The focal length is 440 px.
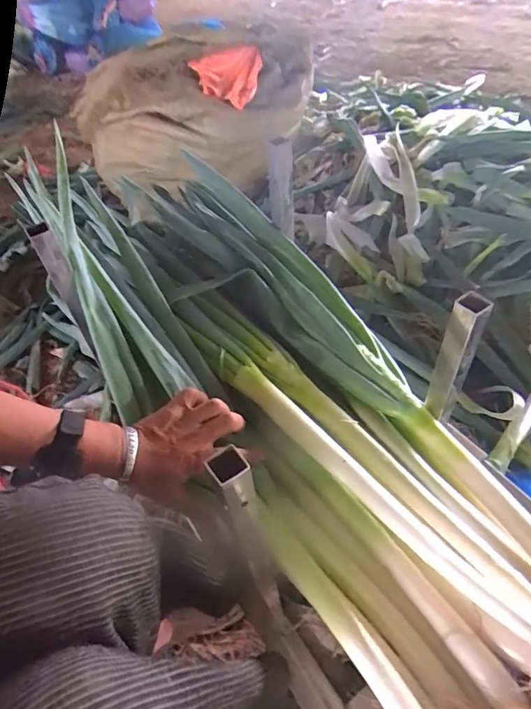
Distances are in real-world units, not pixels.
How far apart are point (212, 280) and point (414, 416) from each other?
1.085 ft

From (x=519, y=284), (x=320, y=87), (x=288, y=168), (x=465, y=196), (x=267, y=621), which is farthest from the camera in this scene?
(x=320, y=87)

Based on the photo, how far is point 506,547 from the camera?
45.1cm

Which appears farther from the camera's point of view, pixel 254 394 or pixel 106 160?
pixel 106 160

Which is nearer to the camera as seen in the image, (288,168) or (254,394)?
(254,394)

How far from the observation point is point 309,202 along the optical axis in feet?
3.689

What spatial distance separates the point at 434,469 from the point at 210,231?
0.468 m

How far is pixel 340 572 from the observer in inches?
18.00

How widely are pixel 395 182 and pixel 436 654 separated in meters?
0.953

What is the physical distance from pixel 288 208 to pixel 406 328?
390 mm

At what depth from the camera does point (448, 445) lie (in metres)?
0.493

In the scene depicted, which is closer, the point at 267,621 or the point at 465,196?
the point at 267,621

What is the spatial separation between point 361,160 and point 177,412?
0.917 meters

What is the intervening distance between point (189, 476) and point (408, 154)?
0.942 metres

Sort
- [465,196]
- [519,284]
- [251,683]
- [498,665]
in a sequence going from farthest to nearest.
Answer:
[465,196] > [519,284] > [498,665] > [251,683]

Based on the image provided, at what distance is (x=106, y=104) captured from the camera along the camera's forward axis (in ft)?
3.749

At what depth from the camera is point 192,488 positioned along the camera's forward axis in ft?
1.519

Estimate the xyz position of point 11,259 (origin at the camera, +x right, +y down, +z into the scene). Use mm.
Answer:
(-676, -254, 1172)

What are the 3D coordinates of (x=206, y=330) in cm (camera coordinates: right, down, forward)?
(-7.7, -3.1, 57.5)

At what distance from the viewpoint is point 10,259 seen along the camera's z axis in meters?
1.173

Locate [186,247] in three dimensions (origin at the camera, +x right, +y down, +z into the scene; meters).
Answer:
(-0.122, -0.165, 0.682)

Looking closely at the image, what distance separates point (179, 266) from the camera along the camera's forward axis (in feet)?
2.128

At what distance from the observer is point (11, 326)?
3.399ft
